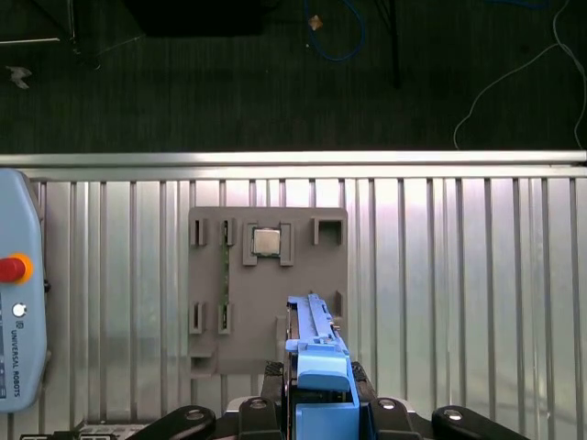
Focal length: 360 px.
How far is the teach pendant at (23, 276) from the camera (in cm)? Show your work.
True span ≈ 28.3 cm
Opposite edges: (23, 173), (23, 409)
Span in pixels = 409 - 173 = 236 px
Distance from the camera = focal length · true span / span in pixels = 360 · 28.3 / 236 = 43.2 cm
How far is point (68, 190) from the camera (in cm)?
47.5
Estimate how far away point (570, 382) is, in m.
0.483
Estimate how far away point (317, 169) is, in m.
0.483
